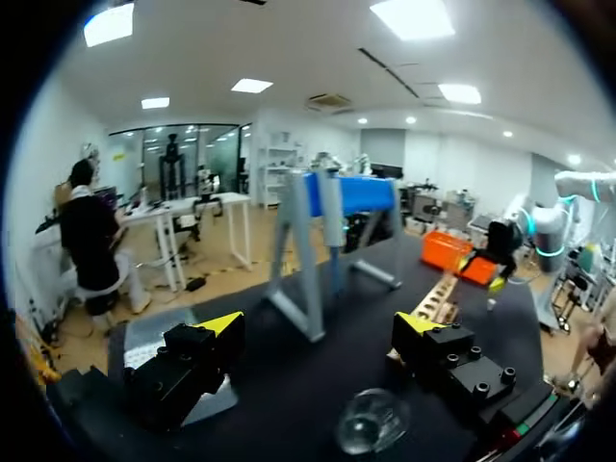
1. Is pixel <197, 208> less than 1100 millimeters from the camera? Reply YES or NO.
NO.
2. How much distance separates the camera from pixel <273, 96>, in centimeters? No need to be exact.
343 centimeters.
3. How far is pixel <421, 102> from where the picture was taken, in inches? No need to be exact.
113 inches.
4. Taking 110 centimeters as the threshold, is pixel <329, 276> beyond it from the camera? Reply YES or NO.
NO.
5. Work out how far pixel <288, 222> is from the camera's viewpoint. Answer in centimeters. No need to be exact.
32 centimeters.
